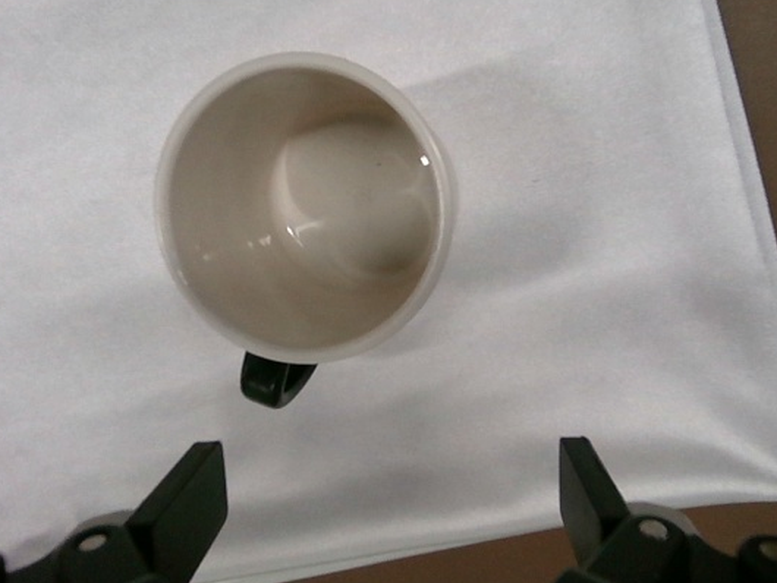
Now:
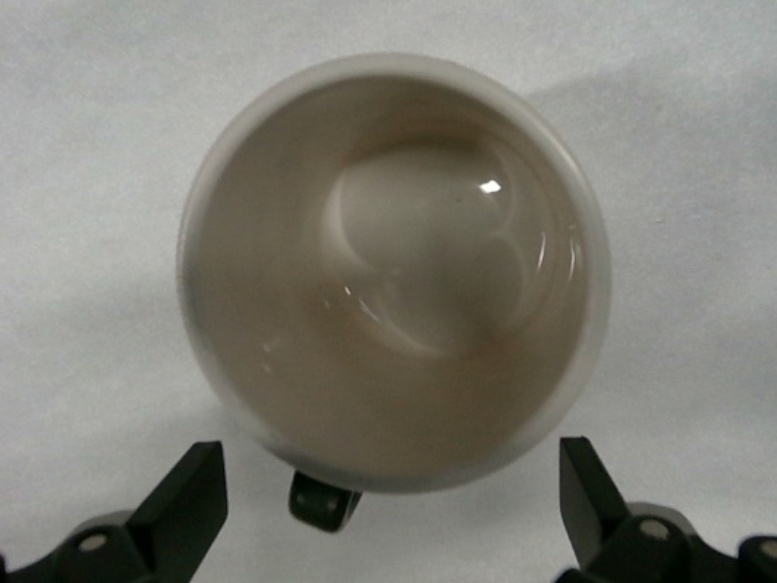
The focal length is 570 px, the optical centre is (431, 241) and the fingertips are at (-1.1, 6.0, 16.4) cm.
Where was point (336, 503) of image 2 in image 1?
[274, 383]
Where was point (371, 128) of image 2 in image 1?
[305, 107]
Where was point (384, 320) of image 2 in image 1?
[322, 260]
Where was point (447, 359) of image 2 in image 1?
[373, 290]
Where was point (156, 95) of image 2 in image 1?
[134, 81]
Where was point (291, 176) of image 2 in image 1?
[240, 147]
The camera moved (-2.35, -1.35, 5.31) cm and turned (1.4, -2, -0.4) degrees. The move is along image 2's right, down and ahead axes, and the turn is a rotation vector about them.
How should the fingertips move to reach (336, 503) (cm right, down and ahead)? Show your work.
Match in image 1: (274, 383)
Lens distortion: small
With the camera's turn undone = (274, 383) rotated by (-1.4, 2, 0.4) degrees = (293, 396)
Disparity in y = 396 - 503 = -107 px
Pixels from centre = 396 - 241 = 155 px
Depth = (focal length * move down - pixels from centre * move ahead) / disparity = (570 * (-1.35) - 155 * 5.31) / (-107) = (-769.5 - 823.05) / (-107) = -1592.55 / (-107) = 14.9 cm
Right of the camera = (x - centre x) * depth / focal length = (336 - 431) * 14.9 / 570 = -2.5 cm
Down from the camera = (y - centre y) * depth / focal length = (503 - 241) * 14.9 / 570 = 6.8 cm
From the fingertips = (right, down, depth) - fingertips = (-2.5, 6.8, 14.9) - (-1.1, 6.0, 16.4) = (-1.4, 0.8, -1.5) cm
Between the fingers? yes
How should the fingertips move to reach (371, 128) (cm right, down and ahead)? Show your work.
Match in image 1: (305, 107)
Lens distortion: small
With the camera's turn undone = (305, 107) rotated by (-1.4, 2, 0.4) degrees = (327, 122)
Disparity in x = 327 - 371 = -44 px
Pixels from centre = 327 - 431 = -104 px
Depth = (focal length * move right - pixels from centre * move ahead) / disparity = (570 * (-2.35) - (-104) * 5.31) / (-44) = (-1339.5 - (-552.24)) / (-44) = -787.26 / (-44) = 17.9 cm
Right of the camera = (x - centre x) * depth / focal length = (371 - 431) * 17.9 / 570 = -1.9 cm
Down from the camera = (y - centre y) * depth / focal length = (128 - 241) * 17.9 / 570 = -3.5 cm
From the fingertips = (right, down, depth) - fingertips = (-1.9, -3.5, 17.9) - (-1.1, 6.0, 16.4) = (-0.8, -9.5, 1.5) cm
Between the fingers? no
